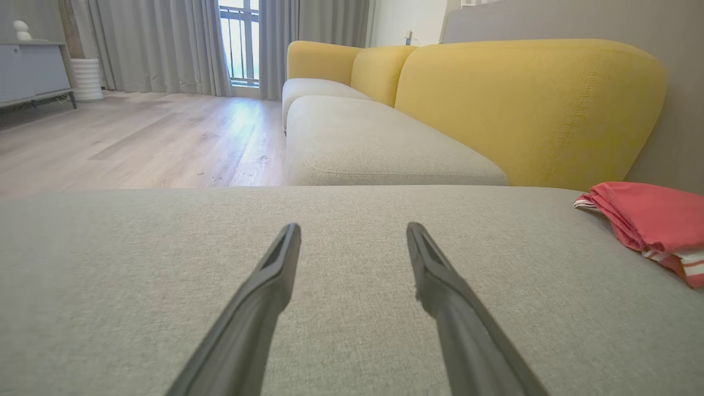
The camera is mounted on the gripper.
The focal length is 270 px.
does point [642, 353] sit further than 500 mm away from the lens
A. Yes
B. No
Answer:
B
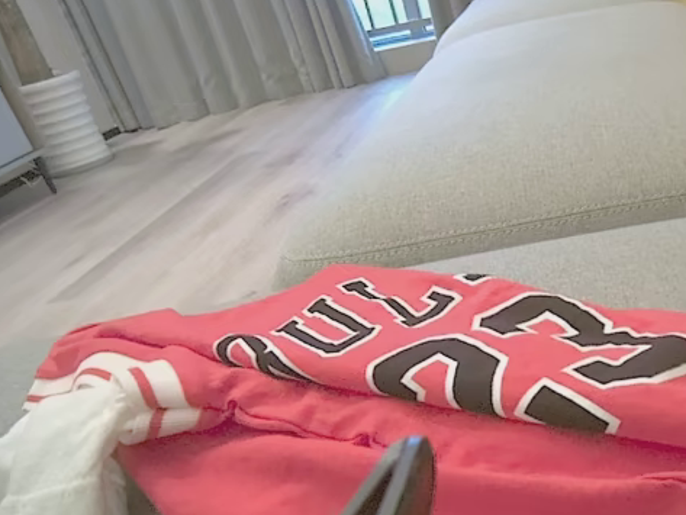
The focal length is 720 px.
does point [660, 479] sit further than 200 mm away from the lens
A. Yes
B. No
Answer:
B
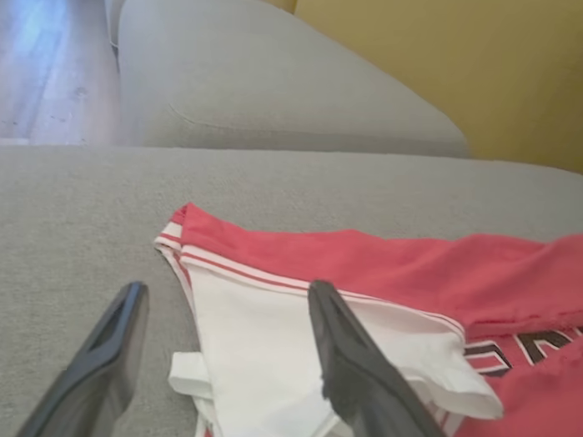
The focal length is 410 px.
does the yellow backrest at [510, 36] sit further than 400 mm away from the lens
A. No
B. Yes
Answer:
B
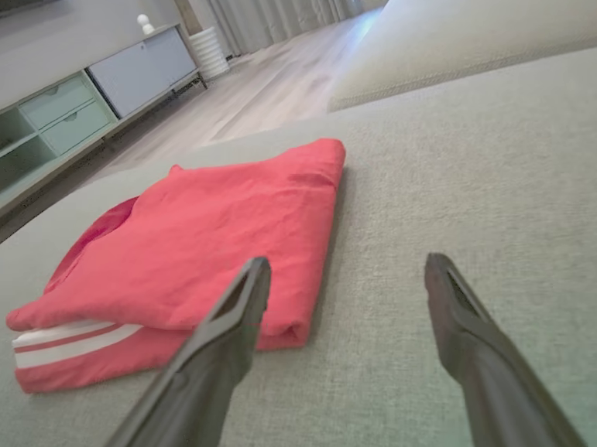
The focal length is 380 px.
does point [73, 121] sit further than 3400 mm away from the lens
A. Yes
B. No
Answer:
B
